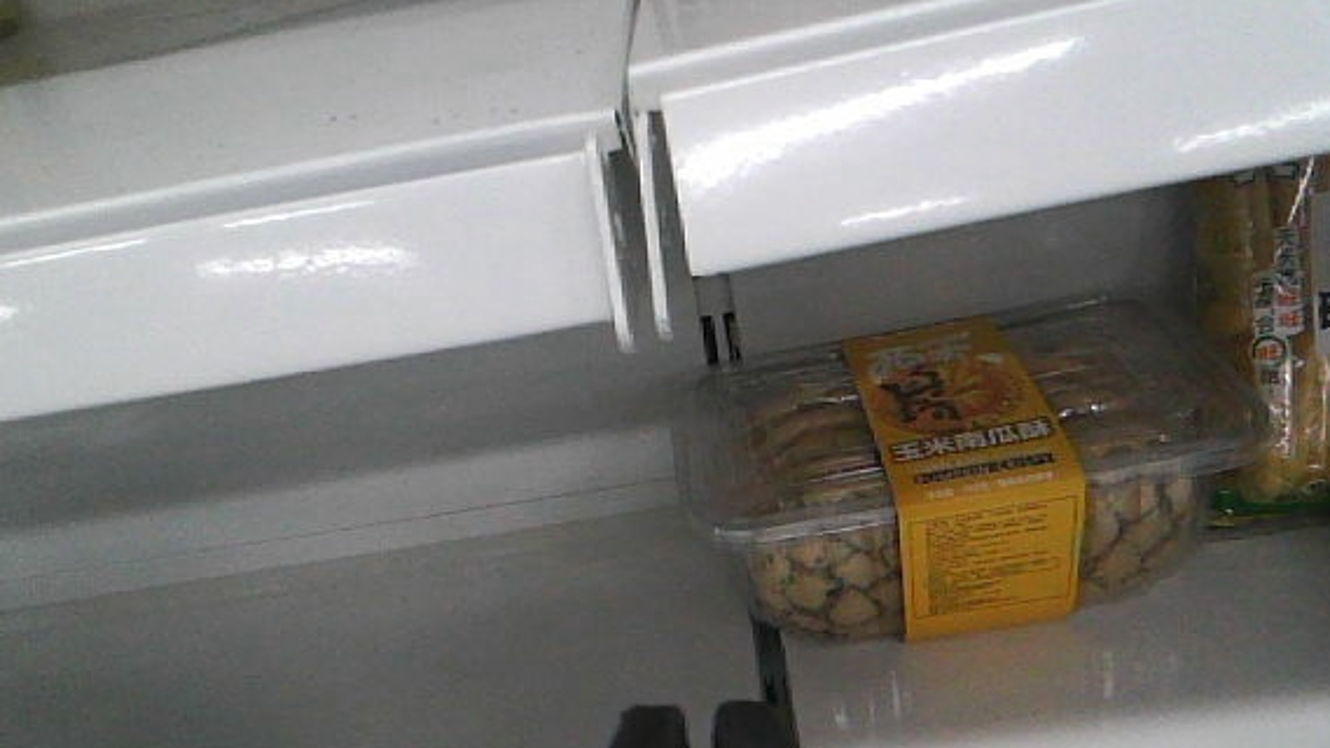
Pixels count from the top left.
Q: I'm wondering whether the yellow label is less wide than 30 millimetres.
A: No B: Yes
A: A
